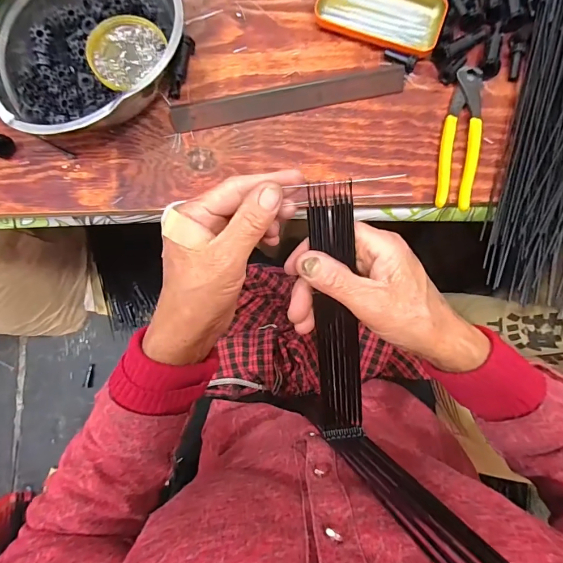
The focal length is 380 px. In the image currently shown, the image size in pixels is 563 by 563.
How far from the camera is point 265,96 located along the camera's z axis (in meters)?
0.437

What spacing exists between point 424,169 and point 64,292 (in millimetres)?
1019

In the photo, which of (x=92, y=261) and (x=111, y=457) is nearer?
(x=111, y=457)

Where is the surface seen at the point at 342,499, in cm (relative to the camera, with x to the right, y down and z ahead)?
(3.9, 13.9, 24.0)

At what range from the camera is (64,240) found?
102.1 cm

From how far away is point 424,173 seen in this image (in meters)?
0.436

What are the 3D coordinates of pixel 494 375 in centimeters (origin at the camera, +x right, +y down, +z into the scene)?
(14.8, 6.5, 26.0)

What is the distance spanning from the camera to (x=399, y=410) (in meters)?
0.509

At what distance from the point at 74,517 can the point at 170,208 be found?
22.9 centimetres

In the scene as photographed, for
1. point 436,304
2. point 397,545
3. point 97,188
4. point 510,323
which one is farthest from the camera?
point 510,323

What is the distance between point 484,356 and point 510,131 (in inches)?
12.30

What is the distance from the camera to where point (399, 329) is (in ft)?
0.823

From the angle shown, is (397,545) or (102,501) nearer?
(397,545)

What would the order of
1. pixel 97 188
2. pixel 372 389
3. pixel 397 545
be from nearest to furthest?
pixel 397 545
pixel 97 188
pixel 372 389

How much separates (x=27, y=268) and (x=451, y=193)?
3.059ft

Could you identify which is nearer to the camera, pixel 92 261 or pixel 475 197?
pixel 475 197

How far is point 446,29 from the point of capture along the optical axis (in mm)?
453

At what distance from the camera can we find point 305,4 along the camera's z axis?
466mm

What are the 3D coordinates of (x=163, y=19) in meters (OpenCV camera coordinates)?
(-0.136, -0.303, 0.447)

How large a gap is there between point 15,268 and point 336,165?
2.704ft

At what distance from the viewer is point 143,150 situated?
1.438 ft

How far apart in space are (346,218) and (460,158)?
259 mm

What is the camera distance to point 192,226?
0.824 feet
